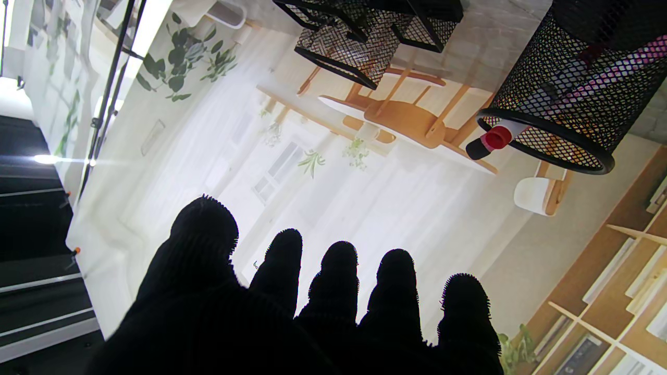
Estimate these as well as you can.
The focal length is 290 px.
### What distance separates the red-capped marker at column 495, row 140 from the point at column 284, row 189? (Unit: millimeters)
About 482 mm.

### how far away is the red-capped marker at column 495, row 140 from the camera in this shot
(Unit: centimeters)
About 18.4 cm.

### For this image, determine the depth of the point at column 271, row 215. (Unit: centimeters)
About 61.2 cm.

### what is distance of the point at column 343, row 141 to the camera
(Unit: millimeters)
About 571 mm.

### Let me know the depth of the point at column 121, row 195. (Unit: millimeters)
About 1042 mm.

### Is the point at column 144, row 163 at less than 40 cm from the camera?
No.

